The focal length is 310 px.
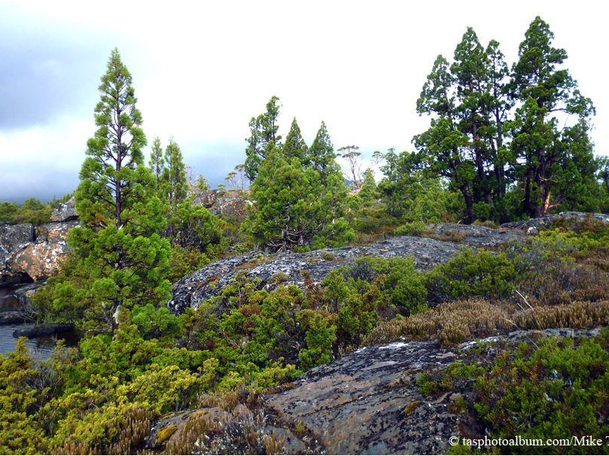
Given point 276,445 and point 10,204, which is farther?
point 10,204

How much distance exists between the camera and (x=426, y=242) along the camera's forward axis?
45.9ft

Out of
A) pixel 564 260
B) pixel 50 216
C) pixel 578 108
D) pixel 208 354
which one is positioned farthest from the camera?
pixel 50 216

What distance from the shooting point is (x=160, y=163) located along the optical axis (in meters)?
26.6

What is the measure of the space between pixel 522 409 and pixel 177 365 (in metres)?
5.05

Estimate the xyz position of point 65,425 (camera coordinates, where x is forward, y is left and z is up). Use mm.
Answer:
(4144, 3105, -2575)

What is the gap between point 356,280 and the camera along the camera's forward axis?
8.24 metres

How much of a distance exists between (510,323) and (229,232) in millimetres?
21118

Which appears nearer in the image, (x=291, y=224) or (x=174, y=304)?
(x=174, y=304)

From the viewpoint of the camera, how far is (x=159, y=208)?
10.1 m

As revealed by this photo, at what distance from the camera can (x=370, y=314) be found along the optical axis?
6.20 metres

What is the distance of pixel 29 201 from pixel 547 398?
2523 inches

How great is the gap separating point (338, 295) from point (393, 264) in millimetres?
2928

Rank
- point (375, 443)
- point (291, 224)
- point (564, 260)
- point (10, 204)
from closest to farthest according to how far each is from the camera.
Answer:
1. point (375, 443)
2. point (564, 260)
3. point (291, 224)
4. point (10, 204)

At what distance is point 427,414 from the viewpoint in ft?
10.5

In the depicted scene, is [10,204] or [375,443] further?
[10,204]

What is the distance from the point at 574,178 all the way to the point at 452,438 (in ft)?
75.8

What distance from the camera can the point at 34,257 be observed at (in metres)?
24.4

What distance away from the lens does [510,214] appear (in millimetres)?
20848

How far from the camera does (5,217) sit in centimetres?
3718

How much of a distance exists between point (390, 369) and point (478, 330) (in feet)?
5.49

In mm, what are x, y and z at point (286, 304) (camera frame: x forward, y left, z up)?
(6110, 351, -1505)

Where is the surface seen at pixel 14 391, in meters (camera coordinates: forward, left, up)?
(4.99, 4.52, -2.56)
